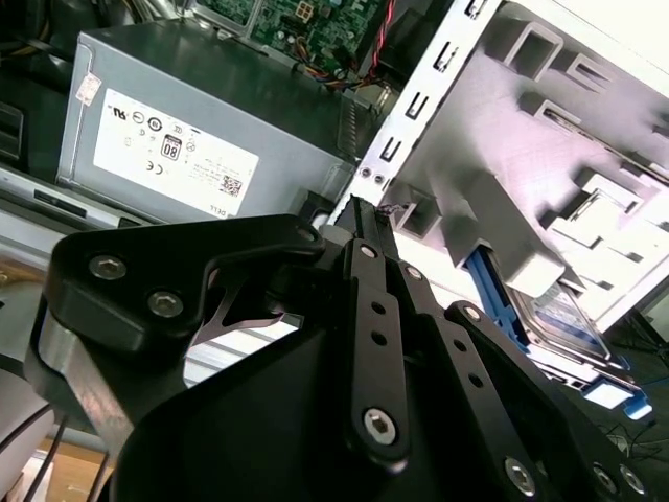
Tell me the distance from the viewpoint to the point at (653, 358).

Estimated at 159.8 cm.

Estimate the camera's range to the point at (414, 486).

Somewhere near 6.3 cm.

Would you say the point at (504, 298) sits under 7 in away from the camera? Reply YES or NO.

NO

